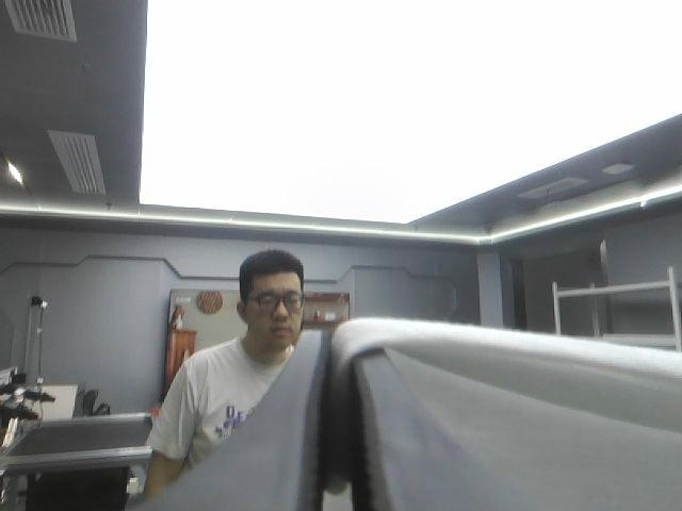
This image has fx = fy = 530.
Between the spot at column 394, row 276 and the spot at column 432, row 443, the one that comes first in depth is the spot at column 432, row 443.
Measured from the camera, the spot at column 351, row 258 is 9.2 ft away.
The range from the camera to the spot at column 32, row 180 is 7.0 ft.
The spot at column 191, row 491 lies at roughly 0.2 ft from the camera.
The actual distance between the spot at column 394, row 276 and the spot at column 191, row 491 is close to 9.3 ft.
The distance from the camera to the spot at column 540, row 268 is 11.5 ft.
